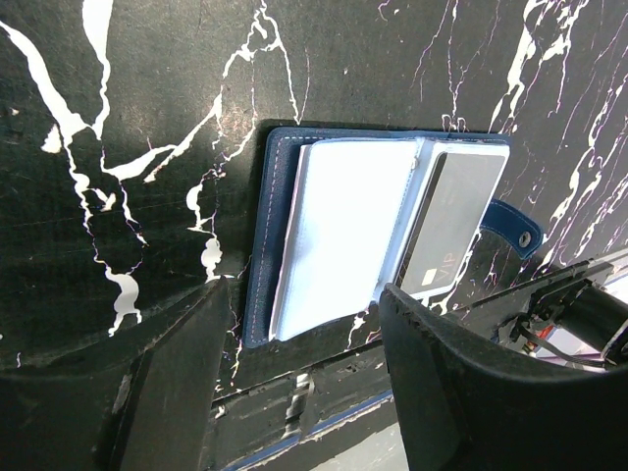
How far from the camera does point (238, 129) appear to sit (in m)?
0.13

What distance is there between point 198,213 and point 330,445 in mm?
246

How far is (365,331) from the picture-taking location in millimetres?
247

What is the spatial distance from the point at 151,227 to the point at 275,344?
0.10 metres

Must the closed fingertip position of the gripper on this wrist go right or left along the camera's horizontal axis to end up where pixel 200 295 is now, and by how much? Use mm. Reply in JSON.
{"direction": "left", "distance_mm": 32}

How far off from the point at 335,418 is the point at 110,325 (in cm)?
20.2

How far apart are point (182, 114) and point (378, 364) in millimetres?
233

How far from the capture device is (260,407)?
230mm

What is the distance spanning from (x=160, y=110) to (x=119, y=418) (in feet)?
0.28

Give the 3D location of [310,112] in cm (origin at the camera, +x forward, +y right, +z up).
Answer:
(14.5, 0.1, 4.7)

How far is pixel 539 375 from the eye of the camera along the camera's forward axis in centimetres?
6.0

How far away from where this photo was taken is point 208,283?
14.2cm

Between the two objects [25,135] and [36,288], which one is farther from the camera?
[36,288]

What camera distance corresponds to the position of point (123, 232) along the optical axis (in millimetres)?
128

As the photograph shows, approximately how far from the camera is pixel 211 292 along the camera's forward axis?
0.13 m

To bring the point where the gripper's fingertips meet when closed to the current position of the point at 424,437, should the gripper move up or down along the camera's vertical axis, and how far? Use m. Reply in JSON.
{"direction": "down", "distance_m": 0.028}

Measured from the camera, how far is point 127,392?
2.66 inches

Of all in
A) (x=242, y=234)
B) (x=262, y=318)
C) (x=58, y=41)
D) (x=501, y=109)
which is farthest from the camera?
(x=501, y=109)

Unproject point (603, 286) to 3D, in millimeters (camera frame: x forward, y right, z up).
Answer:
(544, 425, -69)

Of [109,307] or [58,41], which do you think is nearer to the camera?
[58,41]

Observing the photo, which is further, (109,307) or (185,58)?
(109,307)

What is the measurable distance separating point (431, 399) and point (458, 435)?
16 mm

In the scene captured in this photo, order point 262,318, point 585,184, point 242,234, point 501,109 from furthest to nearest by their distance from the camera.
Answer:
1. point 585,184
2. point 501,109
3. point 262,318
4. point 242,234

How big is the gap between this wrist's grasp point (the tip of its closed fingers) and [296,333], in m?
0.05

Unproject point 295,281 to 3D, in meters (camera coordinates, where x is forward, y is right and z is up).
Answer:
(0.168, -0.005, -0.019)

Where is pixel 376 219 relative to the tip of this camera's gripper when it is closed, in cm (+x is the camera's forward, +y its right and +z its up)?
(3.0, 3.4, 2.8)

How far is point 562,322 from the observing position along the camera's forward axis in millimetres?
456
